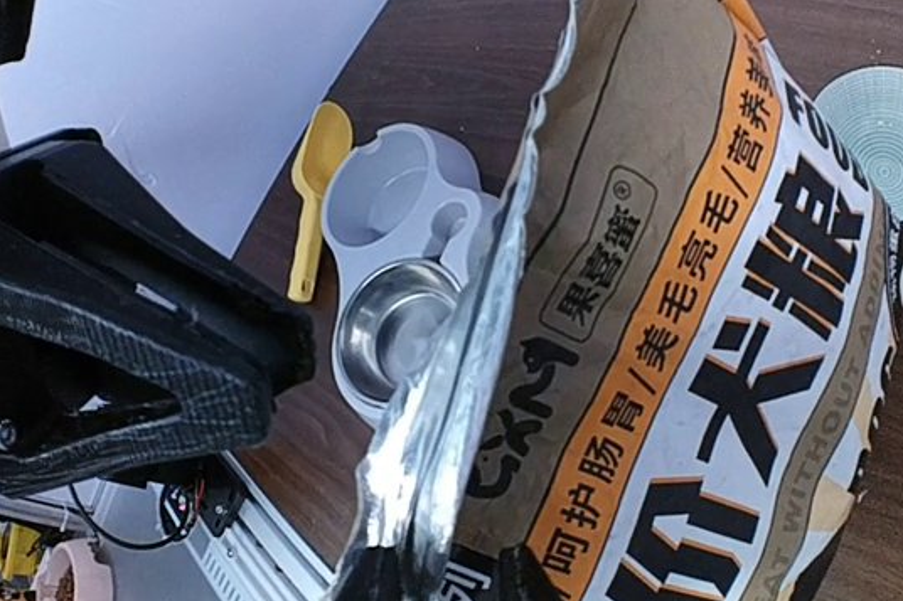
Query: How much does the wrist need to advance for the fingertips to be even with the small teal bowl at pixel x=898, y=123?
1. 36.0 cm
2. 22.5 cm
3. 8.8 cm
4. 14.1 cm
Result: 2.
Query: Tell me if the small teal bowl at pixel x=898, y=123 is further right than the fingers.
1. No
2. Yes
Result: 2.
